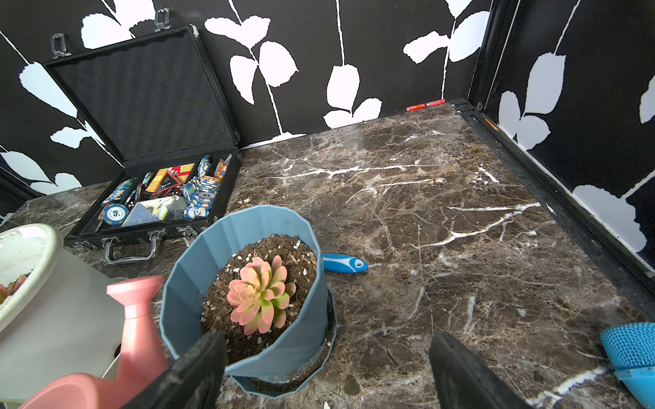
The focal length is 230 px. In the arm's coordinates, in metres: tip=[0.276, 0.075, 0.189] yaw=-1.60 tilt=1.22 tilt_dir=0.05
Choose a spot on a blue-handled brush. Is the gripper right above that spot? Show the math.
Blue-handled brush: at (339, 263)
Where the gripper would land: (365, 397)
Offset right in the image ≈ -0.018 m
Offset up in the image ≈ 0.133 m
Image right, in the arm's axes = (cos(yaw), sin(yaw)) = (cos(-1.60), sin(-1.60)) = (-0.029, -1.000)
Image up, in the arm's axes = (-sin(yaw), cos(yaw)) = (1.000, -0.029)
Move = offset right × image right + offset up × image up = -0.018 × (-0.029, -1.000) + 0.133 × (1.000, -0.029) = (0.134, 0.014) m
Goal = tip + move = (0.276, 0.075) + (0.134, 0.014) = (0.410, 0.089) m
Distance to move = √(0.134² + 0.014²) = 0.135 m
Lined up (within 0.02 m)? 0.135 ≥ 0.02, so no
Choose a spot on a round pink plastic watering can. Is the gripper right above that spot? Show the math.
Round pink plastic watering can: at (78, 391)
Where the gripper would land: (365, 397)
Offset right in the image ≈ -0.187 m
Offset up in the image ≈ -0.006 m, ignoring height (the point only appears above the landing spot because of the viewpoint)
Image right, in the arm's axes = (cos(yaw), sin(yaw)) = (cos(-1.60), sin(-1.60)) = (-0.029, -1.000)
Image up, in the arm's axes = (-sin(yaw), cos(yaw)) = (1.000, -0.029)
Move = offset right × image right + offset up × image up = -0.187 × (-0.029, -1.000) + (-0.006) × (1.000, -0.029) = (-0.001, 0.187) m
Goal = tip + move = (0.276, 0.075) + (-0.001, 0.187) = (0.275, 0.262) m
Distance to move = √((-0.001)² + 0.187²) = 0.187 m
Lined up (within 0.02 m)? 0.187 ≥ 0.02, so no
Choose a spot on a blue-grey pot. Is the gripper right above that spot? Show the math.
Blue-grey pot: at (249, 225)
Where the gripper would land: (365, 397)
Offset right in the image ≈ -0.100 m
Offset up in the image ≈ 0.129 m
Image right, in the arm's axes = (cos(yaw), sin(yaw)) = (cos(-1.60), sin(-1.60)) = (-0.029, -1.000)
Image up, in the arm's axes = (-sin(yaw), cos(yaw)) = (1.000, -0.029)
Move = offset right × image right + offset up × image up = -0.100 × (-0.029, -1.000) + 0.129 × (1.000, -0.029) = (0.132, 0.096) m
Goal = tip + move = (0.276, 0.075) + (0.132, 0.096) = (0.408, 0.171) m
Distance to move = √(0.132² + 0.096²) = 0.163 m
Lined up (within 0.02 m)? 0.163 ≥ 0.02, so no
